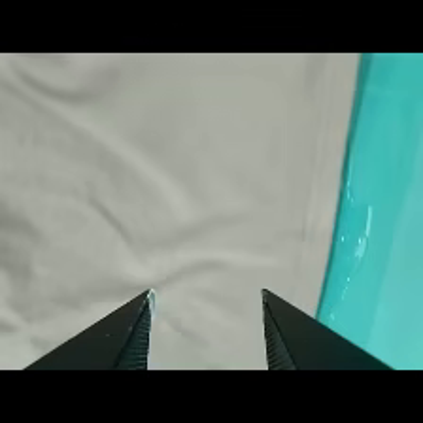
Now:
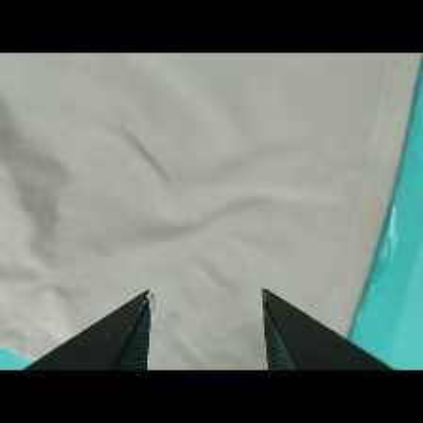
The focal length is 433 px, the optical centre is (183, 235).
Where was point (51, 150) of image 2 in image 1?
[24, 214]
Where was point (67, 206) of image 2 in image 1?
[39, 266]
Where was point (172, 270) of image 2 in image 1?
hidden
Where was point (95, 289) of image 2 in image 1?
hidden
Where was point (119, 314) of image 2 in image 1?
on the gripper
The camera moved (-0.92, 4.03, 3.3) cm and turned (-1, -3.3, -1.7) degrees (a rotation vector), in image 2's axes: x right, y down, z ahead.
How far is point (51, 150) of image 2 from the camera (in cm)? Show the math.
Match in image 1: (24, 214)
Lens distortion: small
Corrected for the turn = (24, 214) rotated by (1, 3.3, 1.7) degrees = (52, 203)
Shift in y = 203 - 150 = 53 px
Pixels from centre = 203 - 235 = -32 px
Depth = (focal length * move down - pixels from centre * move ahead) / shift = (433 * 4.03 - (-32) * 3.3) / 53 = (1744.99 - (-105.6)) / 53 = 1850.59 / 53 = 34.9 cm
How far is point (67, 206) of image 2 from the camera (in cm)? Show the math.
Match in image 1: (39, 266)
Lens distortion: small
Corrected for the turn = (39, 266) rotated by (1, 3.3, 1.7) degrees = (66, 254)
Shift in y = 254 - 206 = 48 px
Pixels from centre = 254 - 235 = 19 px
Depth = (focal length * move down - pixels from centre * move ahead) / shift = (433 * 4.03 - 19 * 3.3) / 48 = (1744.99 - 62.7) / 48 = 1682.29 / 48 = 35.0 cm
